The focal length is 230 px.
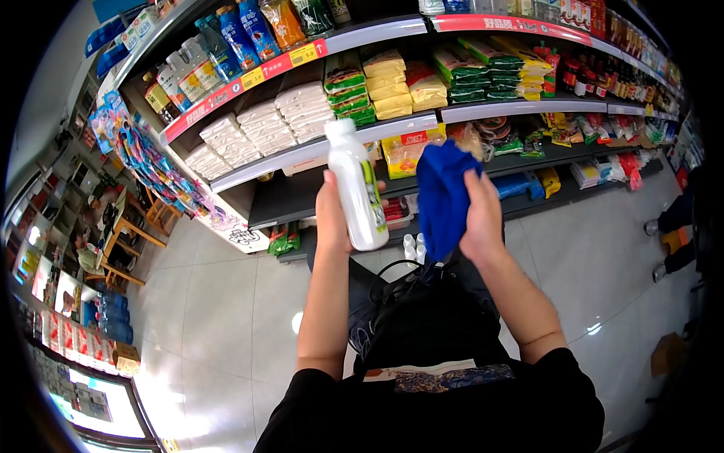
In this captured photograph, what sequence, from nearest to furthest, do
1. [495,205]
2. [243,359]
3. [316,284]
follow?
[495,205] < [316,284] < [243,359]

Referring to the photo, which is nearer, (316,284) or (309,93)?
(316,284)

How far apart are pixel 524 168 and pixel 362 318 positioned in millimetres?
858

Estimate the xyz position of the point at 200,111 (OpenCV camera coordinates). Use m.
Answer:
(-0.455, -0.310, 0.496)

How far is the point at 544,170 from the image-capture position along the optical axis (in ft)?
3.02

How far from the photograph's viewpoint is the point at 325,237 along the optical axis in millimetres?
328

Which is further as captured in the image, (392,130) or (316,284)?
(392,130)

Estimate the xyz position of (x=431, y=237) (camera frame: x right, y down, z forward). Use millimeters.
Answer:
(104, 26, 322)

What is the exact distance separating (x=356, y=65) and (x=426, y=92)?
208mm

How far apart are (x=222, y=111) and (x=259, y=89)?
14.4 centimetres

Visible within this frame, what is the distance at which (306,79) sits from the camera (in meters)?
0.56

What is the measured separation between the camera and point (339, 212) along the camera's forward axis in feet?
1.04

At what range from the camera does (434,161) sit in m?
0.29

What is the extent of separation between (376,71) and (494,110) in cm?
39.8

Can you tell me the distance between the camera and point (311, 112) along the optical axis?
1.983ft

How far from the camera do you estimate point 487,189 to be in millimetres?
265

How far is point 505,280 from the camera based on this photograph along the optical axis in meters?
0.26

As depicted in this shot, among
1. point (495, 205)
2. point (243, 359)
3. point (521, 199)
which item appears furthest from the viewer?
point (243, 359)

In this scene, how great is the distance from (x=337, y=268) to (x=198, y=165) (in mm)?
709

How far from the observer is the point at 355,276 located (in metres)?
0.67

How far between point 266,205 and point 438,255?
5.159 ft

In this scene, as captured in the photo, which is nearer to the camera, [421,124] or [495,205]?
[495,205]

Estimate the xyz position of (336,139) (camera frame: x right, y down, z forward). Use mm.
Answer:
(-30, -105, 292)
